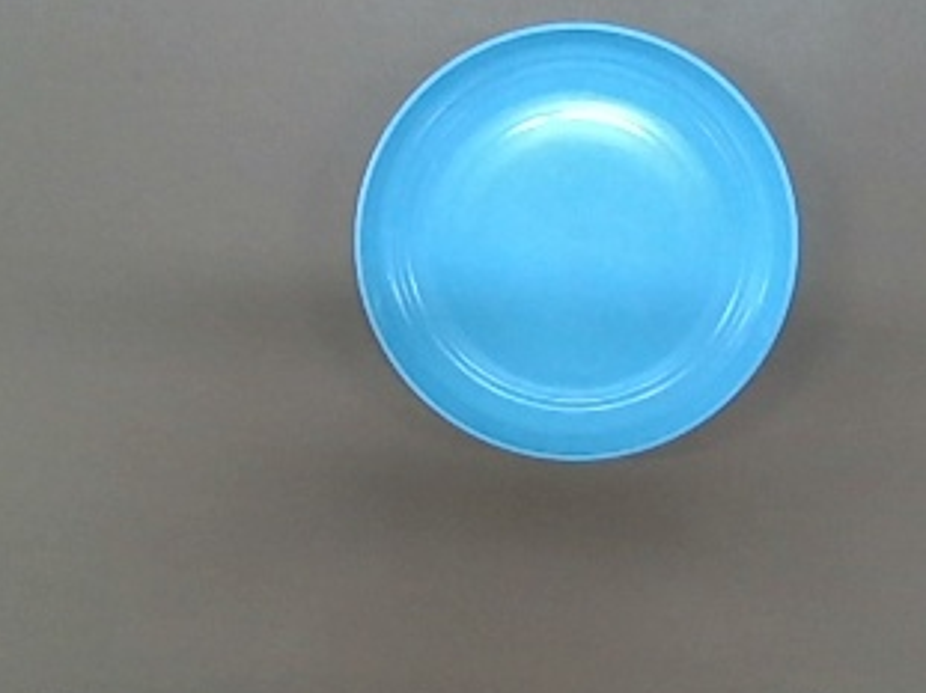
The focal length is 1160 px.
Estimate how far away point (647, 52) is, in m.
0.505
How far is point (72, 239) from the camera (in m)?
0.549
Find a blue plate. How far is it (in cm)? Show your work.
Position in the image: (576, 221)
Opposite edges: (355, 242), (796, 242)
Size in the image = 796 - 355 = 441 px
Actual size ~ 19.7 cm
Distance from the camera = focal length * actual size / size in the image = 1160 * 19.7 / 441 = 51.8 cm
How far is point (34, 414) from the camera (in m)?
0.566
